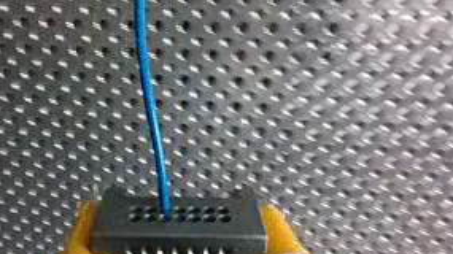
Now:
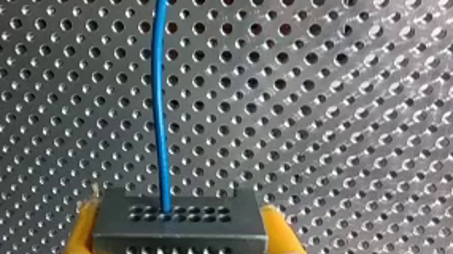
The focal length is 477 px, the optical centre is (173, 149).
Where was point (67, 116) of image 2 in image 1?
[48, 116]
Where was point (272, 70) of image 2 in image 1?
[258, 69]
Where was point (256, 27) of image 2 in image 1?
[244, 26]
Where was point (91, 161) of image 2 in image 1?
[72, 162]
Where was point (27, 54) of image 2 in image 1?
[5, 53]
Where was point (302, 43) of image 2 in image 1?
[290, 41]
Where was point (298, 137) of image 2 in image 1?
[282, 136]
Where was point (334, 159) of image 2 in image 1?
[318, 158]
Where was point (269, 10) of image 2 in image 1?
[257, 8]
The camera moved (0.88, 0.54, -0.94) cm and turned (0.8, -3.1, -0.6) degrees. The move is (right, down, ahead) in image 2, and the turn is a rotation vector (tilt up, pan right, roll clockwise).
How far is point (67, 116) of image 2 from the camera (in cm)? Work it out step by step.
Match in image 1: (48, 116)
Lens distortion: small
Corrected for the turn = (48, 116) rotated by (-0.8, 3.1, 0.6) degrees = (76, 122)
Disparity in x = 76 − 67 = 9 px, too small to triangulate
Estimated depth ≈ 39.6 cm
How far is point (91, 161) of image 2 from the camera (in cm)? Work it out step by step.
Match in image 1: (72, 162)
Lens distortion: small
Corrected for the turn = (72, 162) rotated by (-0.8, 3.1, 0.6) degrees = (98, 168)
Disparity in x = 98 − 91 = 7 px, too small to triangulate
Estimated depth ≈ 41.3 cm
